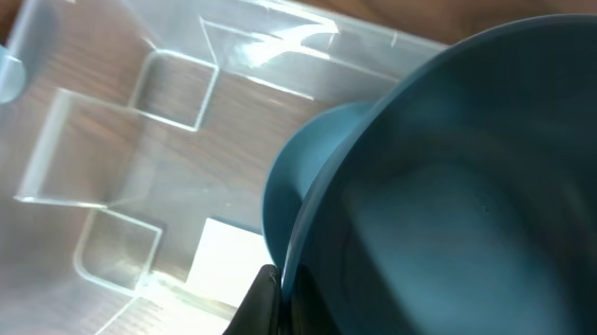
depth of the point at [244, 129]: 33.7 cm.
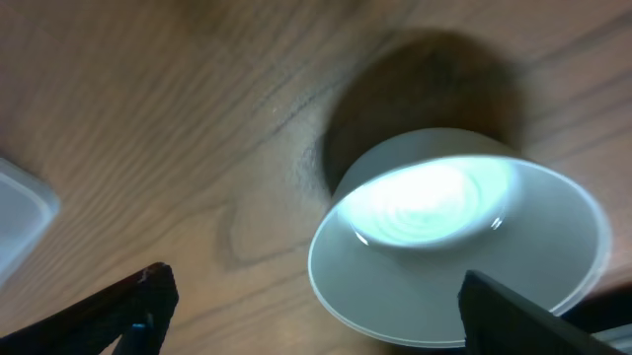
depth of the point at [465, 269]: 18.4 cm.
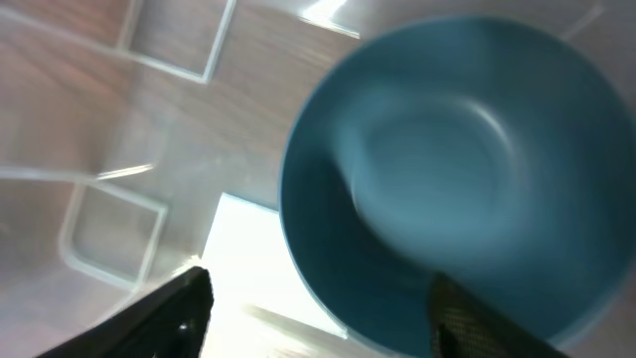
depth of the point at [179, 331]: 8.1 cm.
